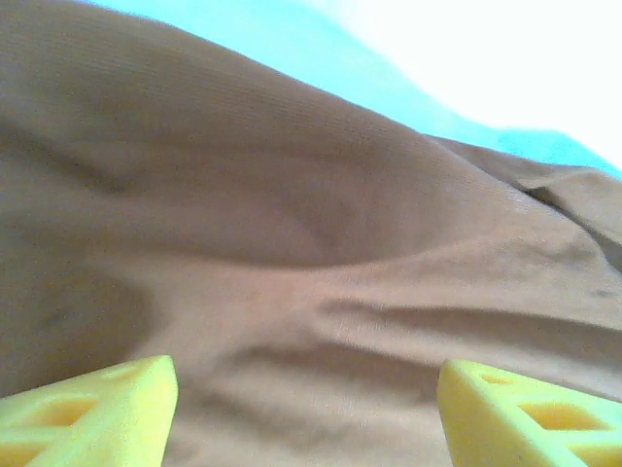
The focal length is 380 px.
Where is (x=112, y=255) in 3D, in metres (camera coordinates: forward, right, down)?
(0.115, -0.058, 0.006)

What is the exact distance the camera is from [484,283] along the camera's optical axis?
14.4cm

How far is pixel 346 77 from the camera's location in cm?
12.8

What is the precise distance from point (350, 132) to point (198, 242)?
5.9 cm

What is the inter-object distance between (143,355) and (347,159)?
0.292 ft

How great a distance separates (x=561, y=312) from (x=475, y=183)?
0.073m

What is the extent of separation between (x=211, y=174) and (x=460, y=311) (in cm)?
10.4

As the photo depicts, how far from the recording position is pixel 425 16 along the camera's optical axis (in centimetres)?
13.0

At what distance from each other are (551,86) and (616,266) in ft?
0.255

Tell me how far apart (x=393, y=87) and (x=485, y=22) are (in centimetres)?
4.3

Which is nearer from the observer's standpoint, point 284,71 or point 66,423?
point 66,423

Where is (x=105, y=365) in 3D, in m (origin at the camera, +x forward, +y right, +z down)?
(0.114, -0.060, 0.039)

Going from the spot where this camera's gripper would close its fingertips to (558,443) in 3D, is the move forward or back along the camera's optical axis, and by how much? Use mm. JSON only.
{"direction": "back", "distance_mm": 36}

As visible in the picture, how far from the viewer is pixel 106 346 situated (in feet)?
0.379

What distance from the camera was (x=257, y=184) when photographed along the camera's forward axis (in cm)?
12.5

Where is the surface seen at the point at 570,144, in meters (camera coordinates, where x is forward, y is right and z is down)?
(0.159, 0.112, -0.039)

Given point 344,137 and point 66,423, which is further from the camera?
point 344,137

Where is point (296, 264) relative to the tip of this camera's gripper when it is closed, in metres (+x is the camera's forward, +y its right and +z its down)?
(0.034, -0.003, -0.025)

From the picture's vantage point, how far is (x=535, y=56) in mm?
145

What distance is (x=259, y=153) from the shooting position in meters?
0.123

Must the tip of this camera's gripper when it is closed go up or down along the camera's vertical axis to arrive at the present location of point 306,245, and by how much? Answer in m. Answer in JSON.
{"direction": "up", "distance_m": 0.031}

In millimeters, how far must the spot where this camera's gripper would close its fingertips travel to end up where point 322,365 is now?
40

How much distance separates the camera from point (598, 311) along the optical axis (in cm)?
15.6

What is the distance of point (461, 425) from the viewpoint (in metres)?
0.083

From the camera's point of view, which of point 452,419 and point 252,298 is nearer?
point 452,419
